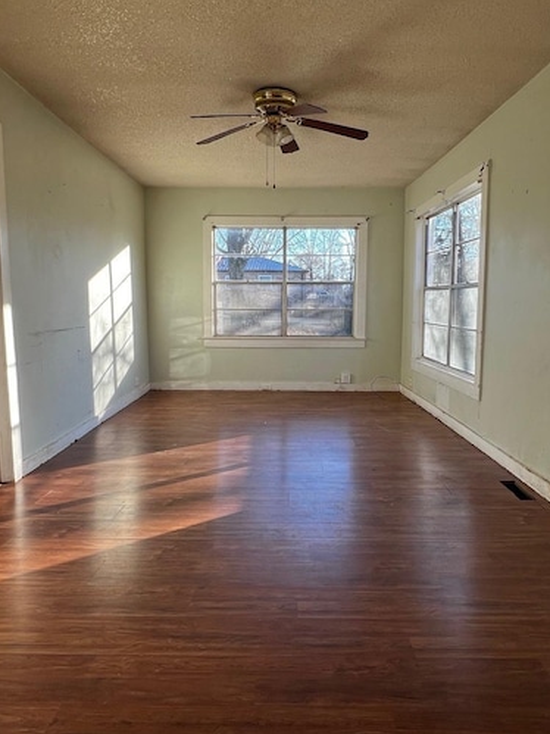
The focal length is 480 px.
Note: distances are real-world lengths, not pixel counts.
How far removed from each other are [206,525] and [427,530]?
1143mm

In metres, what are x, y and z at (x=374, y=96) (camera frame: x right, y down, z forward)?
(0.72, -1.92, 3.32)

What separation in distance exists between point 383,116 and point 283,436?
274cm

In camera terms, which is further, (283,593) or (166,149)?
(166,149)

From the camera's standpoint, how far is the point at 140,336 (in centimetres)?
592

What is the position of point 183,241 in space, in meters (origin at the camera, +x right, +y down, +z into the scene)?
(-1.13, -1.59, 6.09)

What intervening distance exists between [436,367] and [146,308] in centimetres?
357

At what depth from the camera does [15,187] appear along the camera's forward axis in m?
3.21

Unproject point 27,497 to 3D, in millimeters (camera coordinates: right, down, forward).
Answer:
(-1464, 775, 2963)

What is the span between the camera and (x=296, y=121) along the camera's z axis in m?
3.35

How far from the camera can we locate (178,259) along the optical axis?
612 cm

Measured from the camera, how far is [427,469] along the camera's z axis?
3.36m

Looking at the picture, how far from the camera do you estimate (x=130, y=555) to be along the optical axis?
7.49 feet

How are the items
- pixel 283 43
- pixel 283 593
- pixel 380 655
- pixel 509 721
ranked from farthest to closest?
pixel 283 43, pixel 283 593, pixel 380 655, pixel 509 721

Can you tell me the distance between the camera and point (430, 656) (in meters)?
1.58

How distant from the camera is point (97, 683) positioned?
1509mm

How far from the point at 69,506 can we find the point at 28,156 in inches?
93.8

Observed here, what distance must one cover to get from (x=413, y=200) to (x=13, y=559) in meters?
5.22

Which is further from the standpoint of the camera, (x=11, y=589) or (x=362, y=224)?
(x=362, y=224)

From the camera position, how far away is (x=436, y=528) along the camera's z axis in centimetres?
248

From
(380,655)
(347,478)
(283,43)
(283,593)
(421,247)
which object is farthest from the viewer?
(421,247)

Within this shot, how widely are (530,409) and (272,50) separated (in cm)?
269

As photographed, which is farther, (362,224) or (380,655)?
(362,224)
